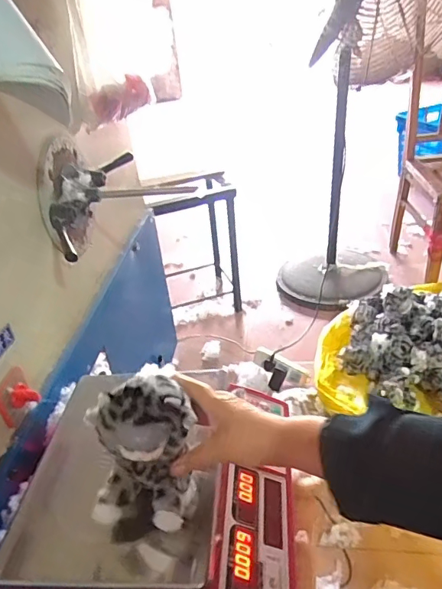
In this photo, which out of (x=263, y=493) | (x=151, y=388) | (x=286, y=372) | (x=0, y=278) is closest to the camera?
(x=151, y=388)

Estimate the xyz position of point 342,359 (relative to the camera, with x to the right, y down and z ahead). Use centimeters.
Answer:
(34.2, 18.4, 131.3)

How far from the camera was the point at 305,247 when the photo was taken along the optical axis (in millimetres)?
2376

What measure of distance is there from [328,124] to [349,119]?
106.7 cm

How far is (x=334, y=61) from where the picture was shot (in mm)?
1340

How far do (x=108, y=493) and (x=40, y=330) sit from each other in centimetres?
29.8

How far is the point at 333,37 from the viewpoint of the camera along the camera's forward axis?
4.049 feet

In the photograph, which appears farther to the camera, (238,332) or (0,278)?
(238,332)

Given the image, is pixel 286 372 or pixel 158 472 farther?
pixel 286 372

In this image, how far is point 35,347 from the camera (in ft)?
2.196

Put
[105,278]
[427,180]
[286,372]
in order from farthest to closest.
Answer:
1. [427,180]
2. [286,372]
3. [105,278]

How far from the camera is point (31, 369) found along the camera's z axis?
0.652 m

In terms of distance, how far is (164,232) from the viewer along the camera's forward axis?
2.264 meters

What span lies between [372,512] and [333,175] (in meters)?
1.720

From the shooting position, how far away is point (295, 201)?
2186 mm

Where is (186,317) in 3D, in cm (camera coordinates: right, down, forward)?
(-12.6, 8.3, 172.4)

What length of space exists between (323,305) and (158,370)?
1238mm

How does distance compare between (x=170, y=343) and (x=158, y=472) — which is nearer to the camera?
(x=158, y=472)

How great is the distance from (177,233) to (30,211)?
1.592 metres

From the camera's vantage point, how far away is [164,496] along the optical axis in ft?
1.563

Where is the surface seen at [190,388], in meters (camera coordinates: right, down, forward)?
(-0.032, 0.098, 0.487)

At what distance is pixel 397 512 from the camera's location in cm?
38.8

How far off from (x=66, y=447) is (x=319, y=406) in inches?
28.03
